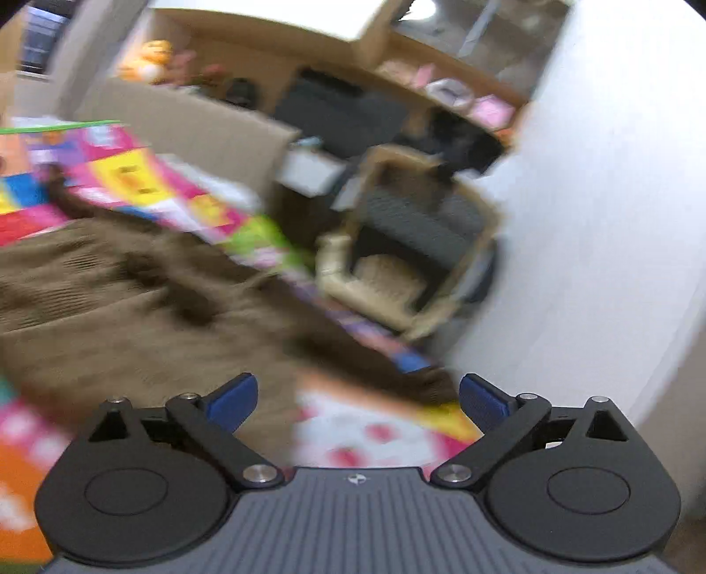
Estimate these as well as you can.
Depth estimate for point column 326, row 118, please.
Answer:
about 156.6 cm
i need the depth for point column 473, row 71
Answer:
about 143.6 cm
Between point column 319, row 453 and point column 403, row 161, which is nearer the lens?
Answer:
point column 319, row 453
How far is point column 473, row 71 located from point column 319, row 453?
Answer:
about 195.5 cm
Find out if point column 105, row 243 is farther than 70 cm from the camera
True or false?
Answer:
false
